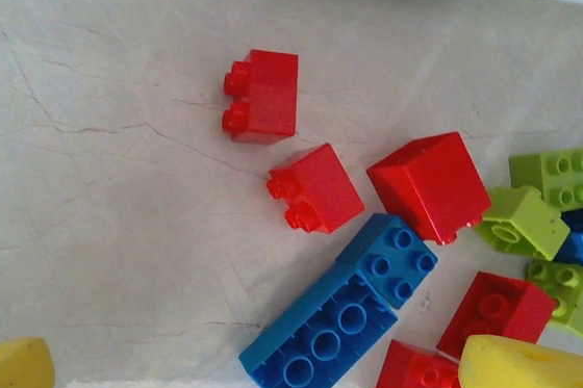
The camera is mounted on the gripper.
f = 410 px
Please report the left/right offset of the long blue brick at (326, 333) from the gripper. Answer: right by 31 millimeters
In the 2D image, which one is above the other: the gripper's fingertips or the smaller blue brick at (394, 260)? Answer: the smaller blue brick at (394, 260)
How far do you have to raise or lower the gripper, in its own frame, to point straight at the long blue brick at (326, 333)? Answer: down by 55 millimeters
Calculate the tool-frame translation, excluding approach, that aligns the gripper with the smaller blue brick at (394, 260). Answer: right by 63 millimeters, down by 31 millimeters
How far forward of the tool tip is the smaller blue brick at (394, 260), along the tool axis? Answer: 85 millimeters
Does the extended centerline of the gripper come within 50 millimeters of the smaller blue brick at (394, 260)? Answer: no
